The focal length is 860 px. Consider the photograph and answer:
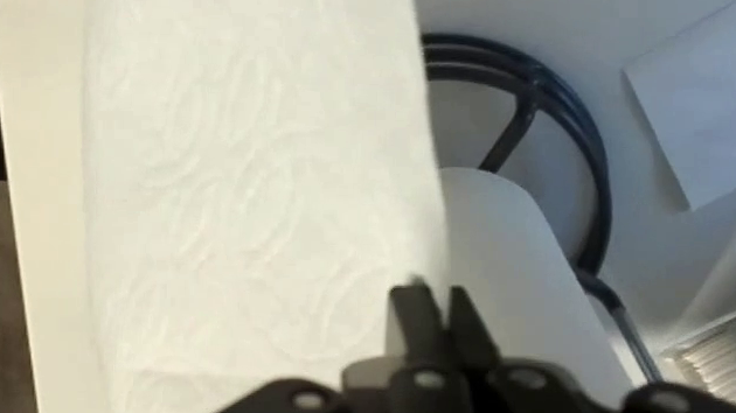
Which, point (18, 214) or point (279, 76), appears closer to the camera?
point (279, 76)

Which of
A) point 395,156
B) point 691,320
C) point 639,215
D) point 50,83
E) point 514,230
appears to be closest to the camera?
point 395,156

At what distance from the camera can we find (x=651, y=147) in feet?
1.279

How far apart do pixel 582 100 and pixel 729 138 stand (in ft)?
0.224

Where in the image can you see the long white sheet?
[265, 124]

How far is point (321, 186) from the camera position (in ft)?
0.654

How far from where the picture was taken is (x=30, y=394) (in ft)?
4.968

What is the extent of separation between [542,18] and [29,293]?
0.860 feet

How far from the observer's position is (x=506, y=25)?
358mm

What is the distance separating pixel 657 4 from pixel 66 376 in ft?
1.055

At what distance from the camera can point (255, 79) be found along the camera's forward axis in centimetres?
20.5

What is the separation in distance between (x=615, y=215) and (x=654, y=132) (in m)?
0.042

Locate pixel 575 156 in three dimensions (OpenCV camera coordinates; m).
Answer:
(0.088, -0.021, 0.384)

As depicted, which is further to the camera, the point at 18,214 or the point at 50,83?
the point at 18,214

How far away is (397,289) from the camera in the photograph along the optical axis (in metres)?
0.165

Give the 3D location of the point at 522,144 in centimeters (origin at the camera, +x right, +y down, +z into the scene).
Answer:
(6.5, -2.6, 37.7)

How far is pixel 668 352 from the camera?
44.1cm

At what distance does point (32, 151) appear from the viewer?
0.363 metres
